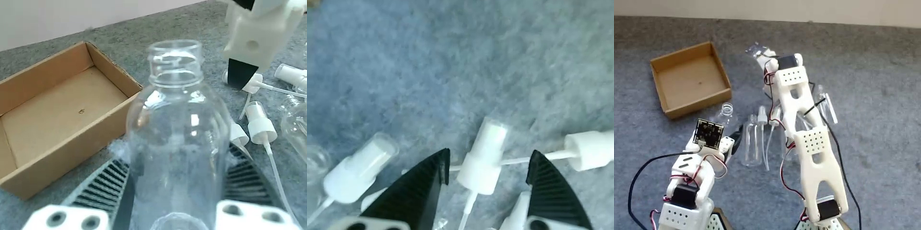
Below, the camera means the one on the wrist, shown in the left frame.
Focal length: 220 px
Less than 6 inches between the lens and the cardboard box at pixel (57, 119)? no
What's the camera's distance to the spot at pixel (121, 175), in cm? 10.6 centimeters
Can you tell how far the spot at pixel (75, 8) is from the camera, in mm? 385 millimeters
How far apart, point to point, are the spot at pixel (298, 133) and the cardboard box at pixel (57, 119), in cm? 26.9 centimeters
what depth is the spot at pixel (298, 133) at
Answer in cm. 21.2 centimeters
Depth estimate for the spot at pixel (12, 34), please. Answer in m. 0.397 meters
